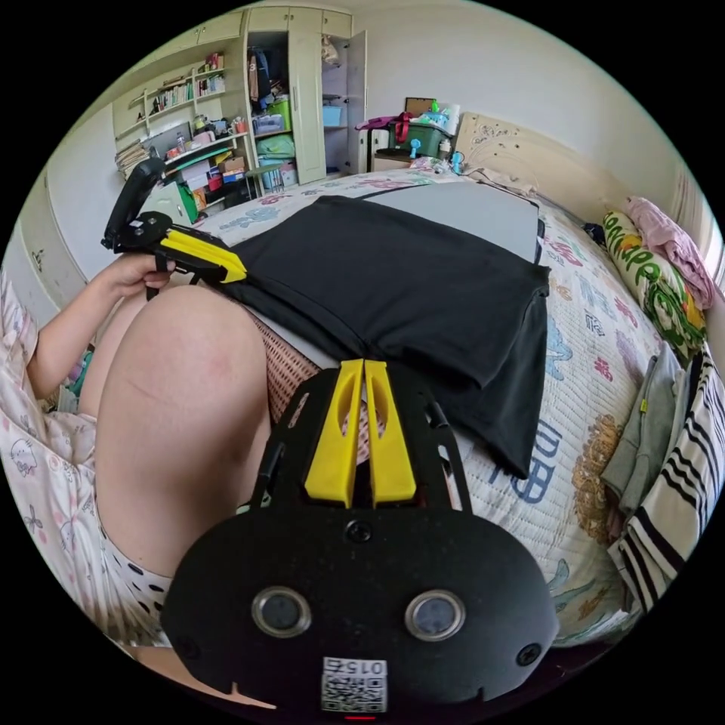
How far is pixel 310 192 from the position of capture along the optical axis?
0.839 meters

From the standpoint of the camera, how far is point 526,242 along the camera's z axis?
1.663 feet

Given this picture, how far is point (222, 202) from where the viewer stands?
232.8 cm

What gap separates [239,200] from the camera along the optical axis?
82.62 inches

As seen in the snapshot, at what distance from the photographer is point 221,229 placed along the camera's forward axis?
0.595m
